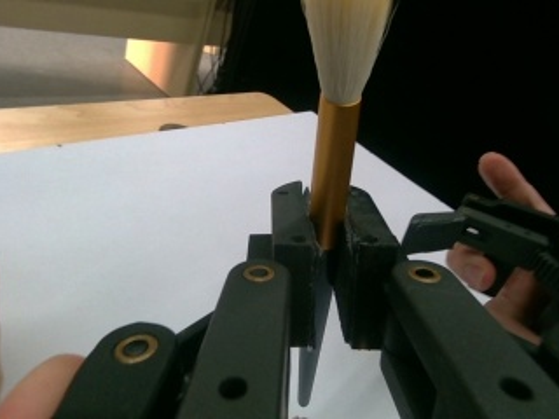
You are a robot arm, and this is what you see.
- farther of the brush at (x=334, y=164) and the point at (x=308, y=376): point at (x=308, y=376)
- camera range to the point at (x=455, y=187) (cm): 110.2
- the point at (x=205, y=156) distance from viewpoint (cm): 40.7
